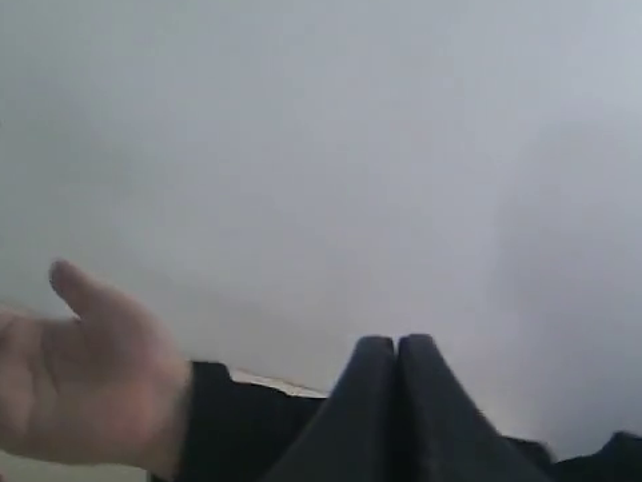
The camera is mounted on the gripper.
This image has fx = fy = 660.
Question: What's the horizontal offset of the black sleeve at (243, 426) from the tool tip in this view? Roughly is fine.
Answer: 0.08 metres to the left.

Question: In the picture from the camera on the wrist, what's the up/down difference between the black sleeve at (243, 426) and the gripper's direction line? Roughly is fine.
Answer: 0.18 metres down.

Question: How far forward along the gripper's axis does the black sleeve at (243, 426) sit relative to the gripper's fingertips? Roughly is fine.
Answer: 0.21 metres.

